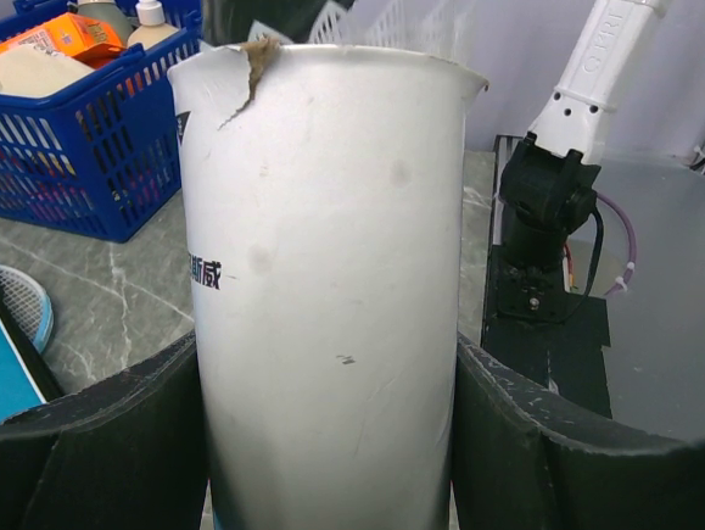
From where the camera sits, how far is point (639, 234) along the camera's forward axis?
58.9 cm

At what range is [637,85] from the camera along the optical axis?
67.3 centimetres

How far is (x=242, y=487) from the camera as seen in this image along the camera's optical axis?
0.10 meters

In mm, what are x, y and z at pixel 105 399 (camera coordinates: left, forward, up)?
(45, 85, -24)

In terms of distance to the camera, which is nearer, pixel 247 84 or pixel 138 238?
pixel 247 84

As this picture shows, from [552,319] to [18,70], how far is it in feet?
2.01

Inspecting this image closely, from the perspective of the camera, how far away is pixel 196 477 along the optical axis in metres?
0.11

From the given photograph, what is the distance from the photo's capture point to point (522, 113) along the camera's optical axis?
74.0 cm

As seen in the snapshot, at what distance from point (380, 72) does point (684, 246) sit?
24.83 inches

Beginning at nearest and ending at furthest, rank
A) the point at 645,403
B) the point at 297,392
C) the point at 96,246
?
1. the point at 297,392
2. the point at 645,403
3. the point at 96,246

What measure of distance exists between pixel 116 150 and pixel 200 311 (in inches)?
20.75

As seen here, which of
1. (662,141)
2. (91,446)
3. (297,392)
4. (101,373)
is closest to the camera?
(91,446)

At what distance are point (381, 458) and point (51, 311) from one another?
55.4 cm

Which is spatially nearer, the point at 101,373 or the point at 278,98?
the point at 278,98

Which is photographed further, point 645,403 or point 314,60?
point 645,403

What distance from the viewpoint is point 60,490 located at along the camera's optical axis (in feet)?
0.20

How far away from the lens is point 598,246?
566 millimetres

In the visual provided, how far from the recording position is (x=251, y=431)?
0.09 meters

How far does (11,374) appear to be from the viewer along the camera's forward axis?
1.324 feet

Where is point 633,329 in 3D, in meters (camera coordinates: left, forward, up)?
(-0.289, 0.482, -0.066)

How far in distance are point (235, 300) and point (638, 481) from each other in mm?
69

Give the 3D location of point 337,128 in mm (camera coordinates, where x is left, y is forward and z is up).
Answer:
(2, 81, 23)

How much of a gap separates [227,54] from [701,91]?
2.611ft
